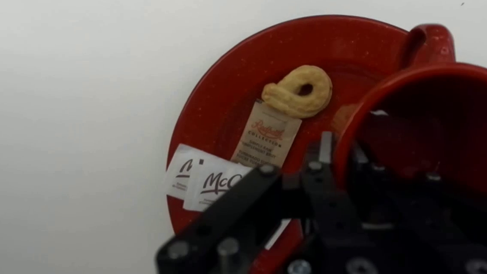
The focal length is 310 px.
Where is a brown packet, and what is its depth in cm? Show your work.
Position in the image: (265, 136)
Opposite edges: (244, 129), (289, 149)
Span in the image = √((289 − 244)² + (149 − 129)²) = 49 px
Actual span ≈ 4.2 cm
Depth = focal length × actual span ÷ span in the image = 310 × 4.2 ÷ 49 = 26.6 cm
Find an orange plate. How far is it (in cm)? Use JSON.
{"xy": [240, 67], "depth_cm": 25.5}
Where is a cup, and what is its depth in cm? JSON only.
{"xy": [455, 127], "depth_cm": 18.8}
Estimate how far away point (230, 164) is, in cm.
26.1
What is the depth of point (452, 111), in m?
0.182
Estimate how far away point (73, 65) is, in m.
0.288
